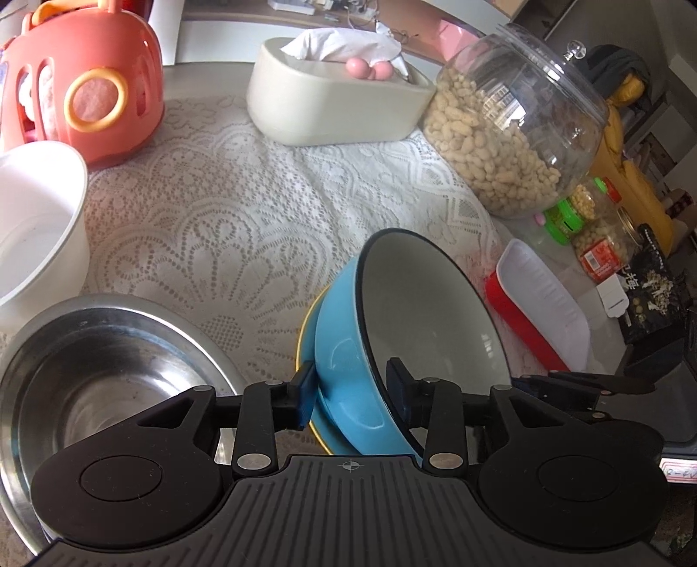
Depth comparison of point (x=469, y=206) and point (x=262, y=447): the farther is point (x=469, y=206).
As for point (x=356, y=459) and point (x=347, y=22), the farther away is point (x=347, y=22).
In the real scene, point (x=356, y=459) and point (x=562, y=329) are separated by 45 cm, point to point.
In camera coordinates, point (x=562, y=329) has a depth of 39 cm.
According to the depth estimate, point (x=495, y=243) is 39 cm from the camera.
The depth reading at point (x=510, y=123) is 36 cm.
